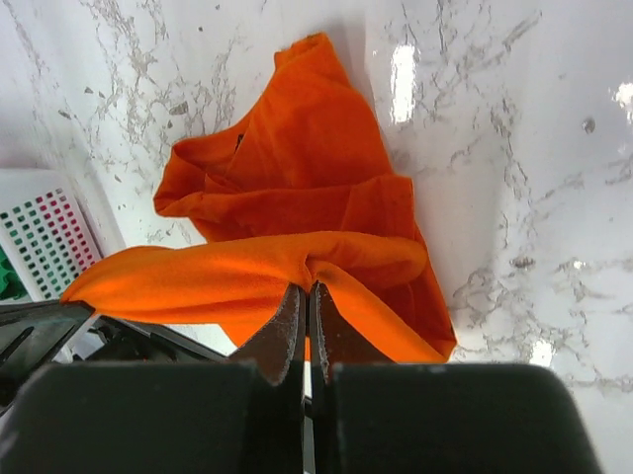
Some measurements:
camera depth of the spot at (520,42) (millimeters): 181
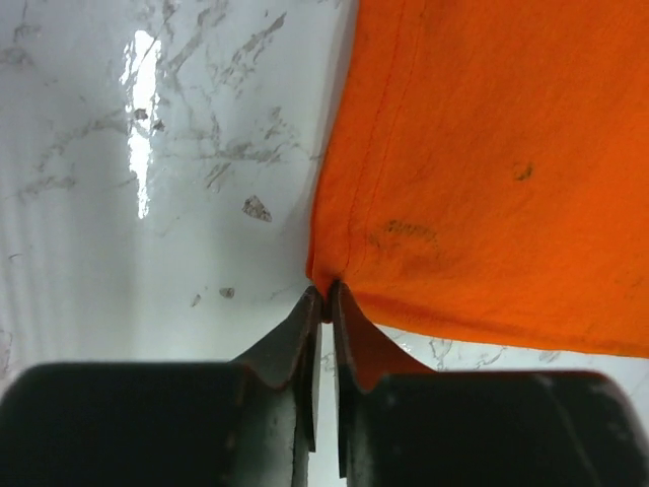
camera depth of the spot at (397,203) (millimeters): 141
